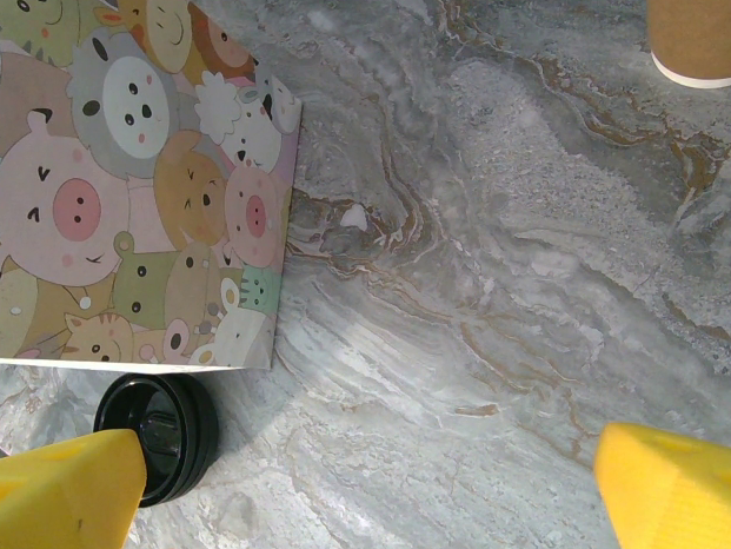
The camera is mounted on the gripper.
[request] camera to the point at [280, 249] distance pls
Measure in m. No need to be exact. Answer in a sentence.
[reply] The camera is separated from the point at [280, 249] by 0.34 metres.
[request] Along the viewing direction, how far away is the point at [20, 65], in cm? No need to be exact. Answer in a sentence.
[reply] Measured from the camera, the point at [20, 65] is 17 centimetres away.
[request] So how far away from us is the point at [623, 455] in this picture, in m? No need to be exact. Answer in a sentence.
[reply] The point at [623, 455] sits 0.08 metres from the camera.
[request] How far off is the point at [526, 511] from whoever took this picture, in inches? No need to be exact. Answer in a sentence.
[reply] The z-distance from the camera to the point at [526, 511] is 9 inches.
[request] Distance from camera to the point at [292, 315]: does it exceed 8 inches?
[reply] yes
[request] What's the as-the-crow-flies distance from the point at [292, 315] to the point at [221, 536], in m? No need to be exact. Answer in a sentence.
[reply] The point at [292, 315] and the point at [221, 536] are 0.16 metres apart.
